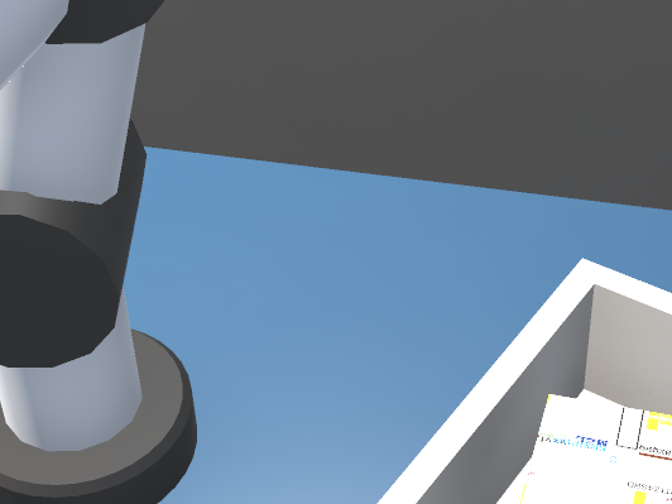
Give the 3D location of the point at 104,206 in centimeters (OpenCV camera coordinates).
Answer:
(-9.6, -1.9, 61.8)

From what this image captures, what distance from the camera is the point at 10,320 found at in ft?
2.04

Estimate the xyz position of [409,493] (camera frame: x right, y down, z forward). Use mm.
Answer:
(30, 100, 619)

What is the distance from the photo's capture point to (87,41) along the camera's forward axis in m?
0.53

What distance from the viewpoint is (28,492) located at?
0.68m

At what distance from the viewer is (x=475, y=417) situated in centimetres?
64.9

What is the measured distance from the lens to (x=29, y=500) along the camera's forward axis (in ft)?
2.25

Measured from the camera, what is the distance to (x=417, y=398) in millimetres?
762

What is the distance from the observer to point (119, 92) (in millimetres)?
579

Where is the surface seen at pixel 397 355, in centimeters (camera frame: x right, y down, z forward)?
(3.2, 5.4, 78.6)

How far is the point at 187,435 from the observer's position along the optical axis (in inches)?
28.27

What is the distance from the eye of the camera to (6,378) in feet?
2.21
